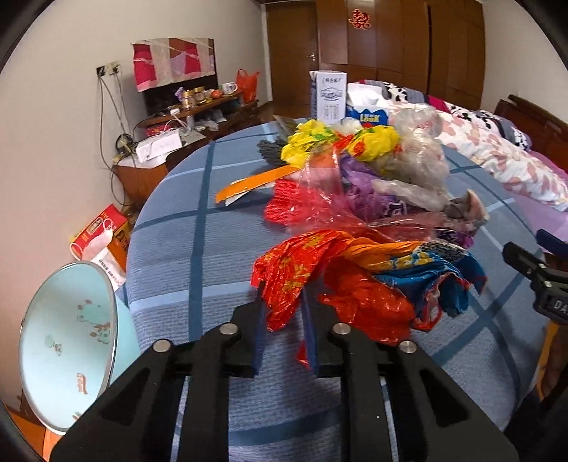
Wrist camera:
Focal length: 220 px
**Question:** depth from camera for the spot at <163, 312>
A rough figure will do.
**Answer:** 13 centimeters

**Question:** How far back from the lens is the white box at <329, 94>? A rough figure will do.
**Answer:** 31 centimeters

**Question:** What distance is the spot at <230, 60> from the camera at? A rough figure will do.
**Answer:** 204 centimeters

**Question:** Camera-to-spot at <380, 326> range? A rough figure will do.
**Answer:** 10 centimeters

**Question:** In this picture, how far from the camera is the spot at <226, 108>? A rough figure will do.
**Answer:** 159 centimeters

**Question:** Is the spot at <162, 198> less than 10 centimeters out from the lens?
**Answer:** no

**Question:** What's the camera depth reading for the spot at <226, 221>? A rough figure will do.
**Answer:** 21 centimeters

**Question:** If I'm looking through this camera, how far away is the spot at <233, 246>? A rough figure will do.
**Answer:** 19 centimeters

